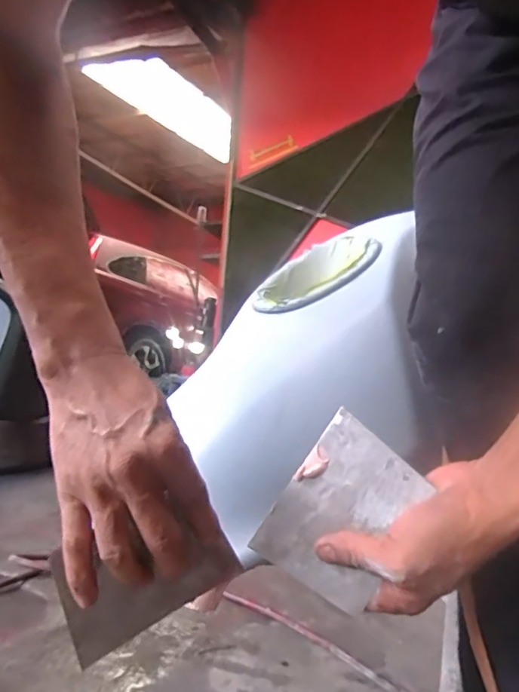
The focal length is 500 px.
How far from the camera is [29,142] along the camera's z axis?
343 mm

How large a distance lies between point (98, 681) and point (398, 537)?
59.1 cm

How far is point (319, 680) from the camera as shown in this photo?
0.75 m

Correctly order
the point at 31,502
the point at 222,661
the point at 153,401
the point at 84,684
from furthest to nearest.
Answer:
the point at 31,502, the point at 222,661, the point at 84,684, the point at 153,401

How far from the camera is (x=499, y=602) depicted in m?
0.34

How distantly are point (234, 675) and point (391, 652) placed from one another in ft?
0.88

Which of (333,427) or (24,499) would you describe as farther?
(24,499)

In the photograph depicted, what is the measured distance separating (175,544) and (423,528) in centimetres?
15.4

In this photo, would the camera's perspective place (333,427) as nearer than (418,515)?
No

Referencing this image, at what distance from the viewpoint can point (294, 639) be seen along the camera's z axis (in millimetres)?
856

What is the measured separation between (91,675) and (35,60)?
74.7cm

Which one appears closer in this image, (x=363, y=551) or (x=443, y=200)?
(x=363, y=551)

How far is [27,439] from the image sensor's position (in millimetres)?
1720

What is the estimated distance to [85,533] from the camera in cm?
31.0

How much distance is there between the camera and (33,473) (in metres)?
1.69

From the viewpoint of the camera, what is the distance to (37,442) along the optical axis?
1.74m

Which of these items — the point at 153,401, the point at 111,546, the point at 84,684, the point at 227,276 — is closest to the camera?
the point at 111,546

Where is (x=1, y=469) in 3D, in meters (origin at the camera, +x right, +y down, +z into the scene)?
(-0.870, 0.417, 1.705)

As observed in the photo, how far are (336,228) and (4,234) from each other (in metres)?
2.47

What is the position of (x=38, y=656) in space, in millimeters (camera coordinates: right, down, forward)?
(-320, 450, 732)

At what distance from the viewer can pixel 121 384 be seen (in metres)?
0.34

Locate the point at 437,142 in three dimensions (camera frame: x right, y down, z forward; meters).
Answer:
(0.142, -0.162, 0.402)

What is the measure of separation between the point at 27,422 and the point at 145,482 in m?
1.58
